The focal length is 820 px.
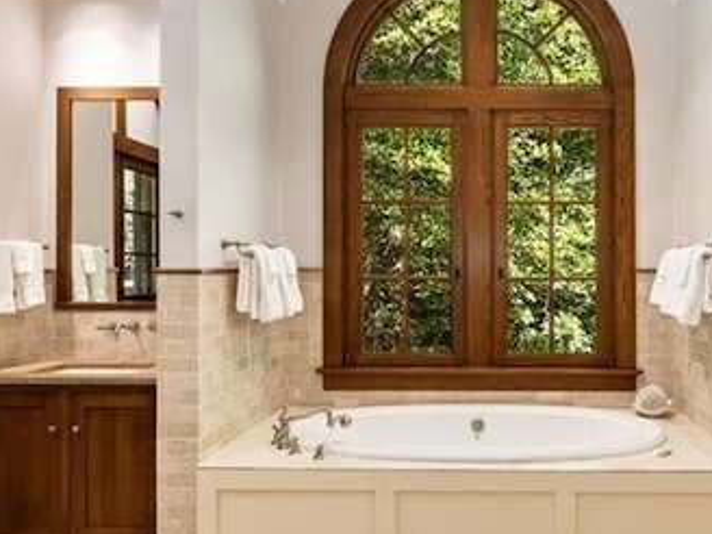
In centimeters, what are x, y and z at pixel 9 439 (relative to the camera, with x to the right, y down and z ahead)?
(-145, 74, 373)

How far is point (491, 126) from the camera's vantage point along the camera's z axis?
173 inches

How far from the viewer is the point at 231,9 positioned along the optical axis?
381 cm

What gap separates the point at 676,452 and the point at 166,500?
6.97ft

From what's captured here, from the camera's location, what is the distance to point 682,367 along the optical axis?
400cm

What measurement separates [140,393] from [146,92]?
159 cm

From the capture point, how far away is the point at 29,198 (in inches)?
170

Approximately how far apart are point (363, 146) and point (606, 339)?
5.58 feet

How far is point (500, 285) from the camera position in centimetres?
439

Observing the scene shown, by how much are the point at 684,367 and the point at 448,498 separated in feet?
5.06

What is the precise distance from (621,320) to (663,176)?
0.81 m

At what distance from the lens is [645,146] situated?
4230 mm

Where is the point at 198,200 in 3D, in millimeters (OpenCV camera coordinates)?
(-628, -270, 3481)

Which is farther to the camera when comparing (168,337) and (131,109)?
(131,109)

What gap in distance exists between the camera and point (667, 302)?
3.55 meters

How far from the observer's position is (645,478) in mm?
3094

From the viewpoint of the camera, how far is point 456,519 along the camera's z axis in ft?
10.6

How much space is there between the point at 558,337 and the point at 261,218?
171 centimetres

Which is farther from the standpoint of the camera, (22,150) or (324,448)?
(22,150)

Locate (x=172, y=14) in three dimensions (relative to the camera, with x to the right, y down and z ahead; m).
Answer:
(-0.73, -1.03, 3.49)

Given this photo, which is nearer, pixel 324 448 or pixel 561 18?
pixel 324 448
